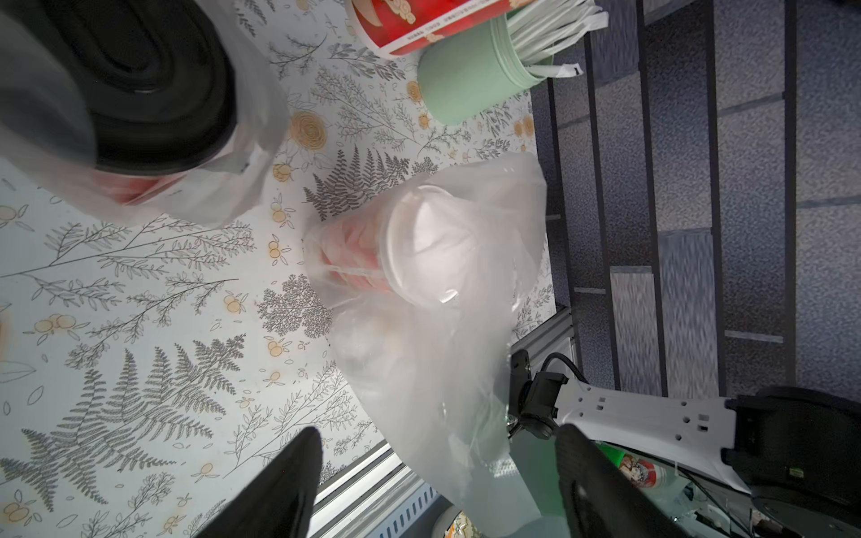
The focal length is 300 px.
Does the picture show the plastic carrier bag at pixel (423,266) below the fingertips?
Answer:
no
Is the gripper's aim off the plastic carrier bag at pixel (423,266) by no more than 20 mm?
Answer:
yes
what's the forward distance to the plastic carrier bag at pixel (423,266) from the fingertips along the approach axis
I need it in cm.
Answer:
around 11.7 cm
